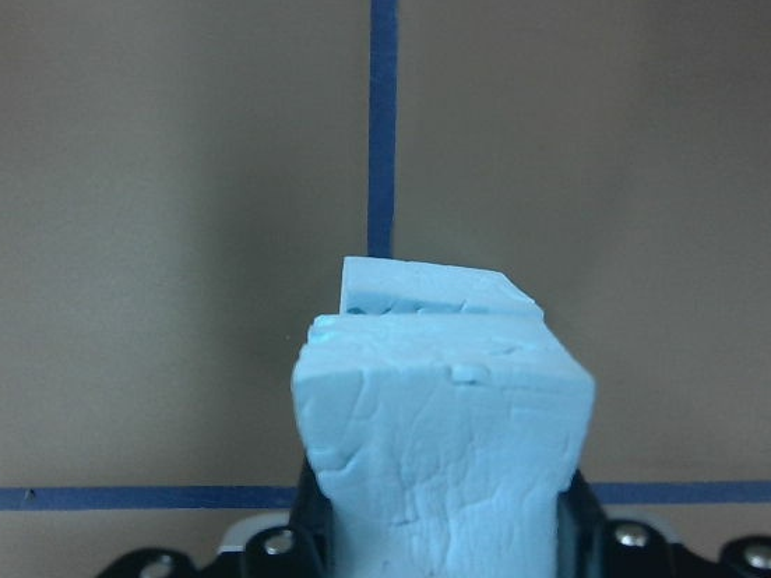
Looking at the wrist camera feed, what's the up/down separation between the held block and the gripper's pointing line (centimetres)?
Answer:
Up: 1.5 centimetres
sideways move needed to align with the held block (centimetres)?
Answer:
Right: 0.1 centimetres
